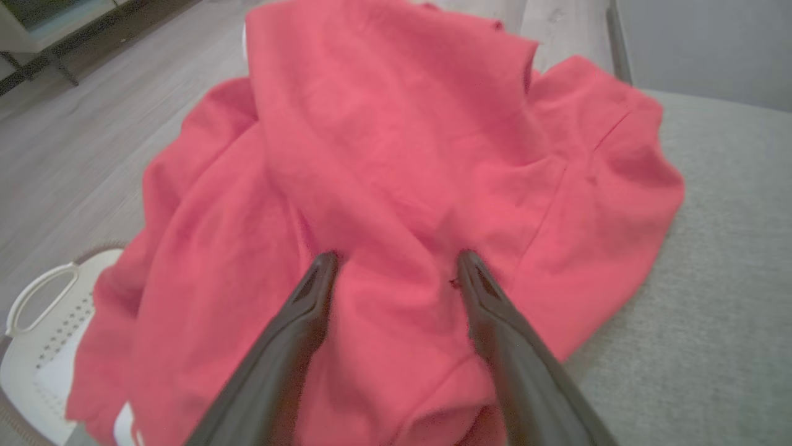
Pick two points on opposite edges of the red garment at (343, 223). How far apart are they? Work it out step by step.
Real size ≈ 22.2 cm
Endpoints: (145, 223), (671, 223)
Apparent size = 671 − 145 = 526 px
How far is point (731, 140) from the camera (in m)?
0.182
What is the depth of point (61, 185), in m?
0.781
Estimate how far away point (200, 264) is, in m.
0.108
